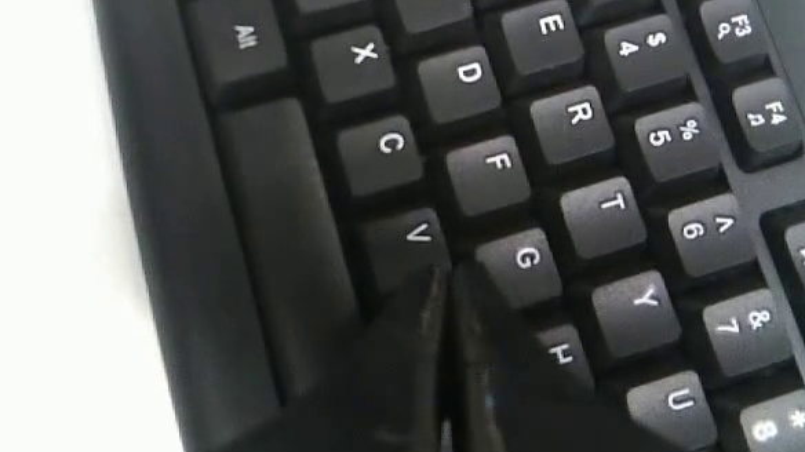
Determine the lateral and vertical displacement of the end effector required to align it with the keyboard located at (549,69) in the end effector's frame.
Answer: right 0.8 in, up 1.7 in
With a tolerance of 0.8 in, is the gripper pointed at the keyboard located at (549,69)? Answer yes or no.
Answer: no
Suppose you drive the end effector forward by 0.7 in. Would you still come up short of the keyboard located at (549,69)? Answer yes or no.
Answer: yes
